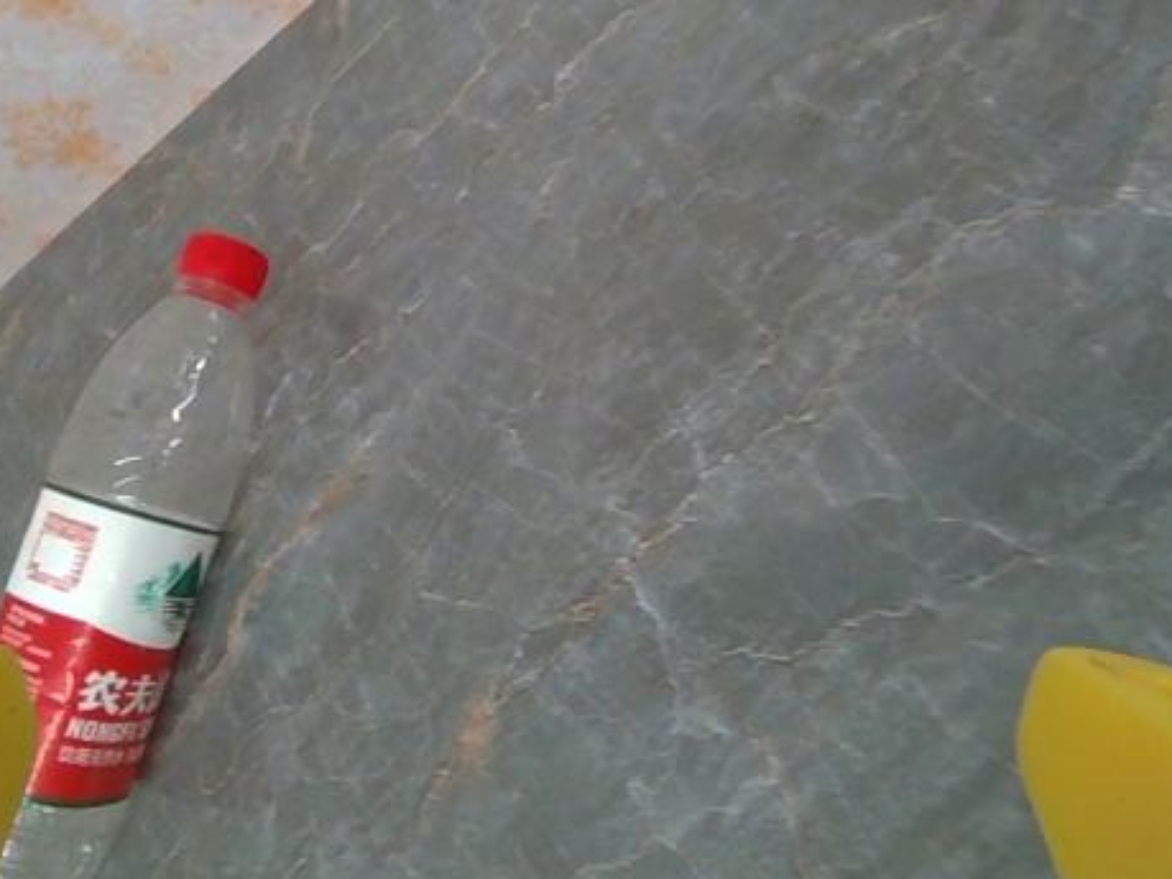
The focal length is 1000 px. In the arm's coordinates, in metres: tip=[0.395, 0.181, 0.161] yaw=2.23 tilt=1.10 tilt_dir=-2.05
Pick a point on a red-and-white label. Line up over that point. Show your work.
Red-and-white label: pixel (108, 576)
Where the gripper would land: (990, 772)
Error right in the image ≈ -0.239 m
Error up in the image ≈ 0.062 m
Image right, in the arm's axes = (cos(yaw), sin(yaw)) = (cos(2.23), sin(2.23)) = (-0.612, 0.790)
Image up, in the arm's axes = (-sin(yaw), cos(yaw)) = (-0.790, -0.612)
Move = error right · image right + error up · image up = -0.239 · (-0.612, 0.790) + 0.062 · (-0.790, -0.612) = (0.097, -0.227) m
Target = tip + move = (0.395, 0.181) + (0.097, -0.227) = (0.492, -0.046) m
Length of the move = √(0.097² + (-0.227)²) = 0.247 m
Lined up to begin with (within 0.02 m)? 0.247 ≥ 0.02, so no
